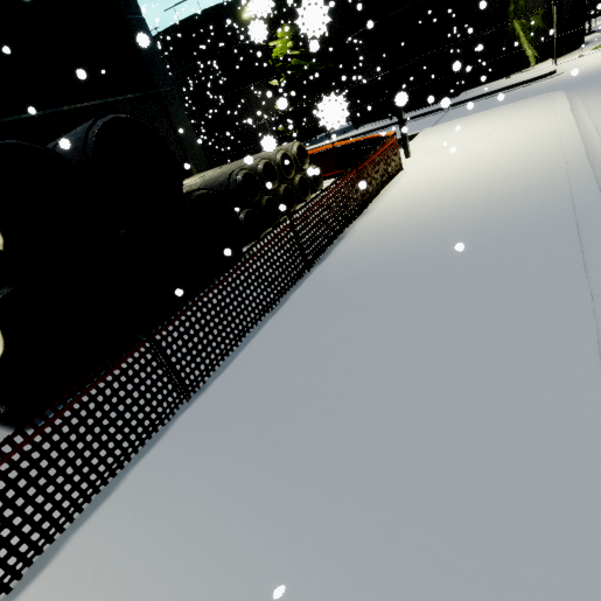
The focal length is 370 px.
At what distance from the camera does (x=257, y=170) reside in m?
11.2

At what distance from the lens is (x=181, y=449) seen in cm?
377

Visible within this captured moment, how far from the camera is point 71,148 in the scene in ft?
22.5

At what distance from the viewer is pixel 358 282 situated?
577 cm

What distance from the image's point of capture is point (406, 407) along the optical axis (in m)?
3.23

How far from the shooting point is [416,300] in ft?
15.6

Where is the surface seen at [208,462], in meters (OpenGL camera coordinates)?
(-0.87, -1.55, -3.47)

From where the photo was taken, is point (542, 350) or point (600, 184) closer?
point (542, 350)

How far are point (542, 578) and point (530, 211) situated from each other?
552 centimetres

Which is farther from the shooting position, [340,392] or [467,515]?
[340,392]

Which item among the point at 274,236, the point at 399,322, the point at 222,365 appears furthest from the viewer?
the point at 274,236

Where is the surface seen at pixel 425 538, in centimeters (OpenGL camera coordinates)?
(79, -150, -224)

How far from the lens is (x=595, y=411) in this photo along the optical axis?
260 centimetres

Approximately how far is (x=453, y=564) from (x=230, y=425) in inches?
95.0

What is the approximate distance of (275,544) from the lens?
2.54 meters

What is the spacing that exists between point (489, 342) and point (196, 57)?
130 feet

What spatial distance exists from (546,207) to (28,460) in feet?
24.0

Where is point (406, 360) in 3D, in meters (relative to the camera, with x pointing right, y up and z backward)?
(1.10, -0.62, -3.80)

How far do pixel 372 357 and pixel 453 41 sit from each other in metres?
29.3

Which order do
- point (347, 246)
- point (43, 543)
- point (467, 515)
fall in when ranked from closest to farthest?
1. point (467, 515)
2. point (43, 543)
3. point (347, 246)

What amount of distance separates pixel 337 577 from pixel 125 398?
2.70m

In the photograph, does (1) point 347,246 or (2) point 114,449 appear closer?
(2) point 114,449

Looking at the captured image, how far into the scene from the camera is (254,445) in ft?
11.4
